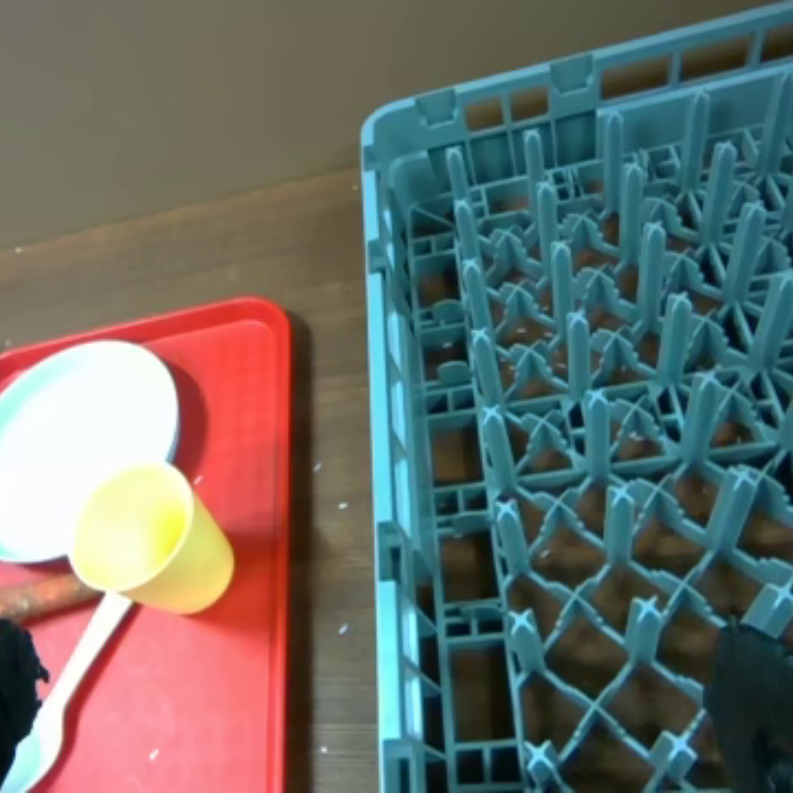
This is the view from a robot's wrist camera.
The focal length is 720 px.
- Is the red tray seen at (245, 639) sitting left or right of the fingertips?
- left
- How far must I push the gripper forward so the fingertips line up with the red tray seen at (245, 639) (centimetres)?
- 25.8 cm
